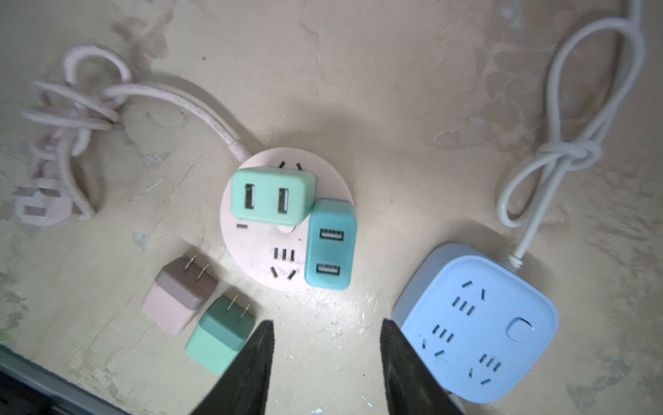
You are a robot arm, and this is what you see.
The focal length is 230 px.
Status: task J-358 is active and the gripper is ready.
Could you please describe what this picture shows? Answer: A top-down view of a mottled surface with a round pale power strip, a blue square power strip, their cords and several pastel plug adapters, with dark gripper fingers at the bottom edge.
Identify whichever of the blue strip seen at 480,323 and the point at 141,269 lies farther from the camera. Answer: the point at 141,269
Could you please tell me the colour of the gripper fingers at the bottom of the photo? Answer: The gripper fingers are black.
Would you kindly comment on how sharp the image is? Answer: The image is a little soft, especially towards the edges.
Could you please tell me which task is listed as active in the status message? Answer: Task J-358
